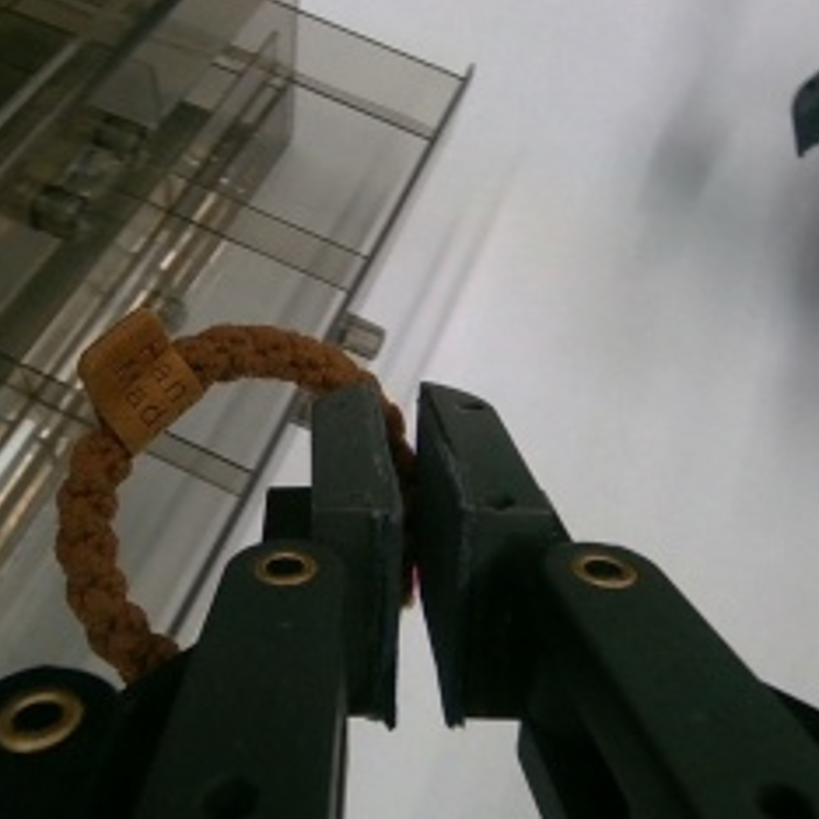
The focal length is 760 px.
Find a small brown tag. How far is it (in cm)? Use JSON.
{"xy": [141, 383], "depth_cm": 9.1}
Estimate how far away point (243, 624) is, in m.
0.06
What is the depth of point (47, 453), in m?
0.21
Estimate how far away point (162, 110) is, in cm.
19.9
